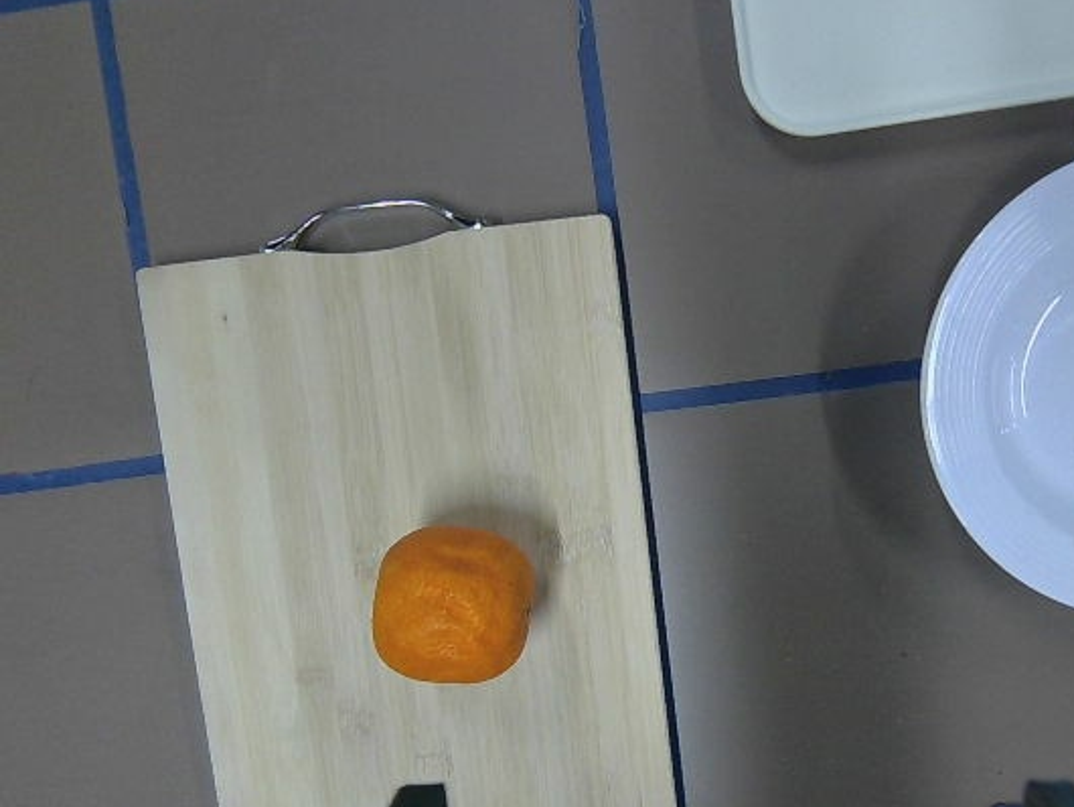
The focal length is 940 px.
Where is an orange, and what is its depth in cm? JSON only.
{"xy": [454, 603], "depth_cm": 41.4}
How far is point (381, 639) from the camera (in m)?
0.42
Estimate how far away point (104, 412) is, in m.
0.49
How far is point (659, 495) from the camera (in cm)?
48.5
